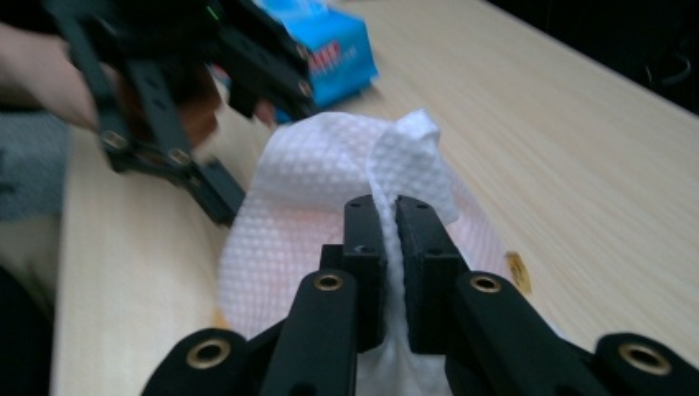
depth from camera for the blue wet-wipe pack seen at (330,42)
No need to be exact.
12 in
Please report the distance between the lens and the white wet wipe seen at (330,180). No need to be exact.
4 in
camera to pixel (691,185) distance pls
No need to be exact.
12 in
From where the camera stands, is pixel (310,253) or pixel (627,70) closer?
pixel (310,253)
